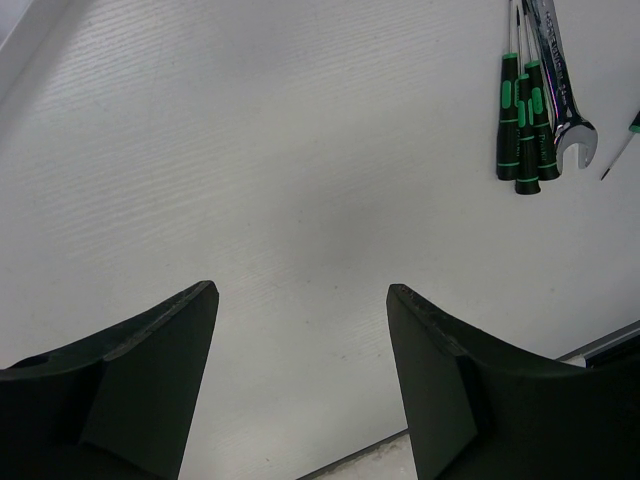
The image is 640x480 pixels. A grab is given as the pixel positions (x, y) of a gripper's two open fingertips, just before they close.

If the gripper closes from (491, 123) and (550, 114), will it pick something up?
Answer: Yes

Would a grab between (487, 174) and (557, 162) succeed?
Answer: Yes

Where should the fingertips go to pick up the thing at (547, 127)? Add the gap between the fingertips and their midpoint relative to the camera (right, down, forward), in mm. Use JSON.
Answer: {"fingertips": [[475, 136], [565, 114]], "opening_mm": 86, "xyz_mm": [169, -99, 319]}

